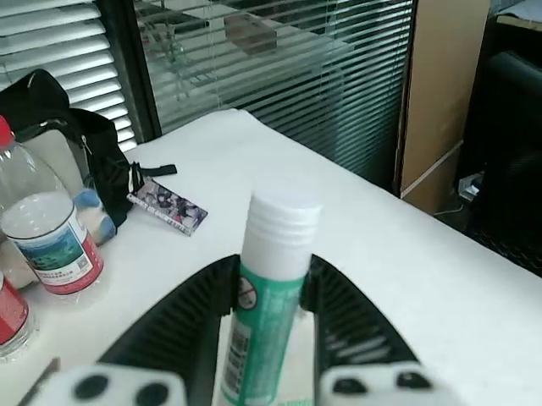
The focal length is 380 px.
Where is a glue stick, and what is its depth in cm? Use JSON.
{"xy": [283, 219], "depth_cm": 11.7}
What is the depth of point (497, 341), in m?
0.392
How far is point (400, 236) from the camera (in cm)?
50.6
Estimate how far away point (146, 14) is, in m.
0.626
